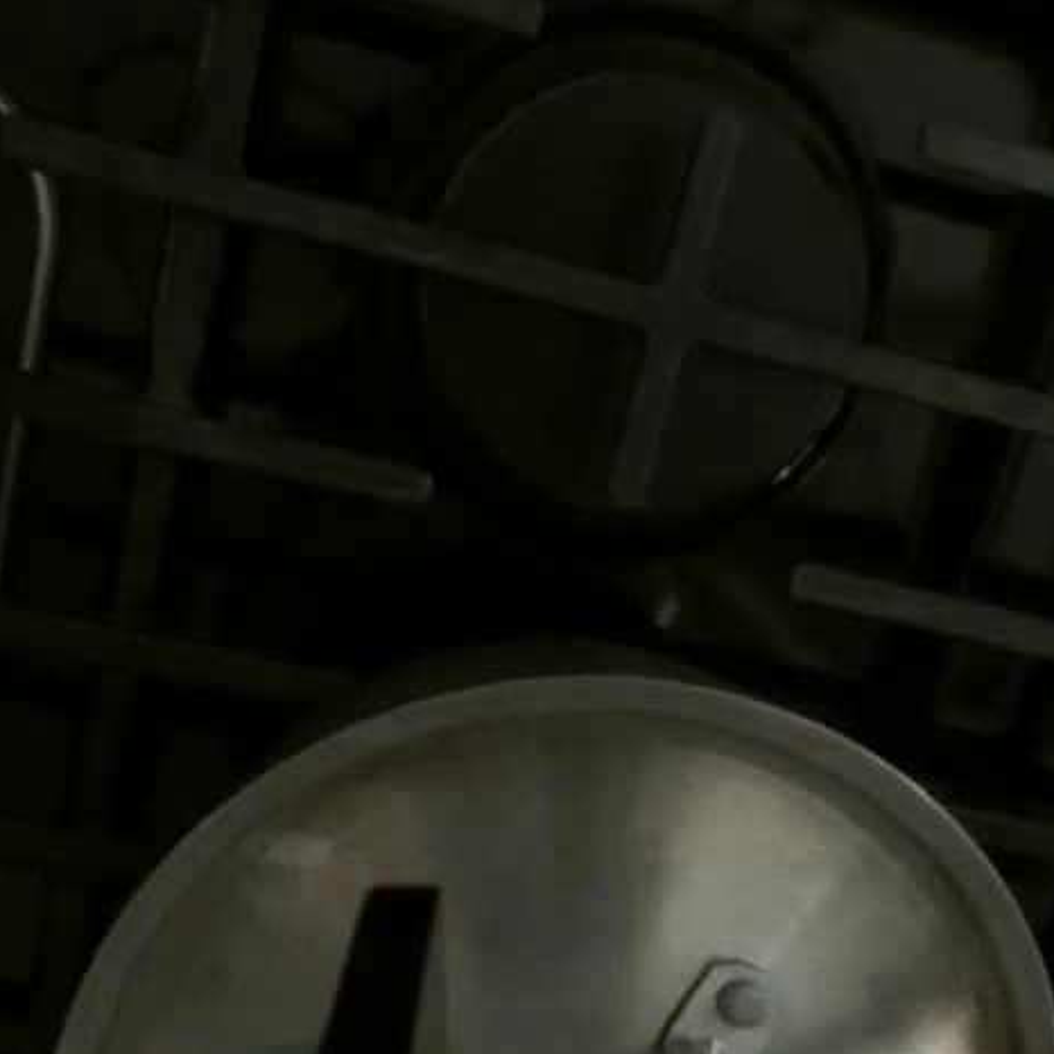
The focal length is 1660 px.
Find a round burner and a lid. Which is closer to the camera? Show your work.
Round burner: pixel (648, 157), depth ≈ 40.3 cm
Lid: pixel (657, 835), depth ≈ 29.9 cm
Depths: 29.9 < 40.3
Answer: lid
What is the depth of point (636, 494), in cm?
40.9
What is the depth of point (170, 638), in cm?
37.9
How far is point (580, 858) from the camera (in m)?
0.300
